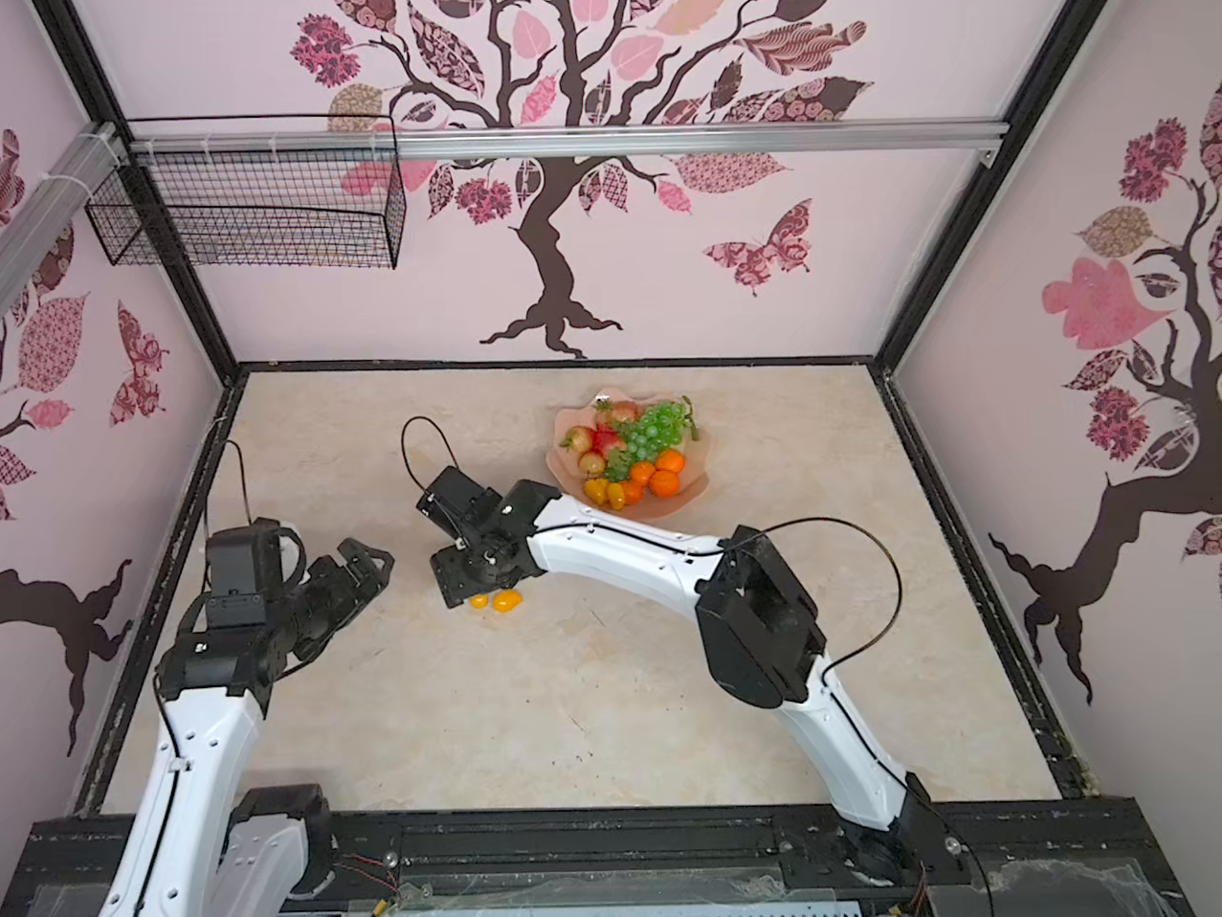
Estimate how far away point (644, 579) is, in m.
0.593
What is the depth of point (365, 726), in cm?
85.6
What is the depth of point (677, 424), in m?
1.042
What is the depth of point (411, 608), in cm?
95.4
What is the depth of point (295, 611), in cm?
66.0
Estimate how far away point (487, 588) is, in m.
0.825
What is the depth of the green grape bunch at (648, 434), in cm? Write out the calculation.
Opposite edges: (607, 458), (690, 410)
Actual span: about 14.5 cm
Span in the image = sqrt((690 - 607)^2 + (458 - 410)^2) = 96 px
Focal length: about 690 px
Distance = focal length * actual span / span in the image = 690 * 14.5 / 96 = 104.2 cm
